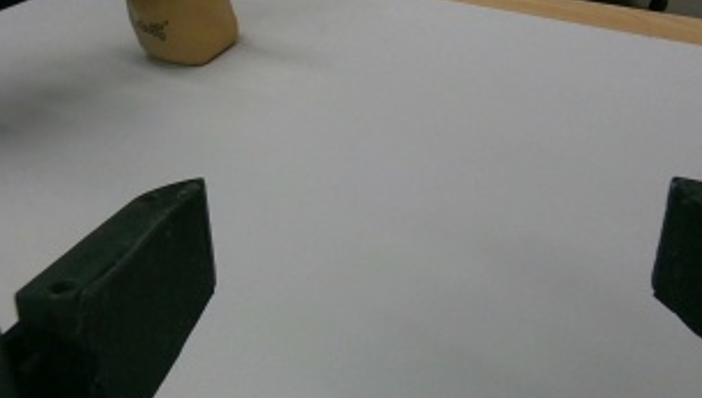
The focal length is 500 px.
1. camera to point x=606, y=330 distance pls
20.1 centimetres.
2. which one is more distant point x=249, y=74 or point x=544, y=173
Point x=249, y=74.
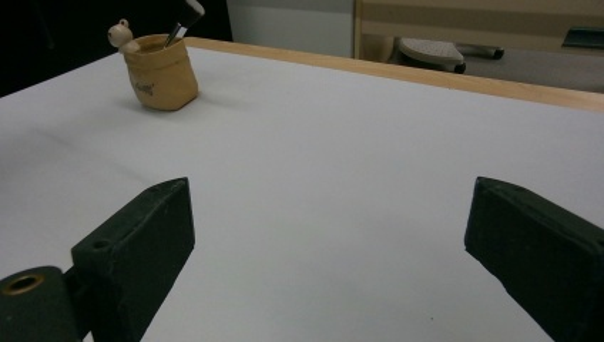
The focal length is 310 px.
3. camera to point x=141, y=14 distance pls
118.9 centimetres.
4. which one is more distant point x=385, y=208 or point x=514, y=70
Point x=514, y=70.
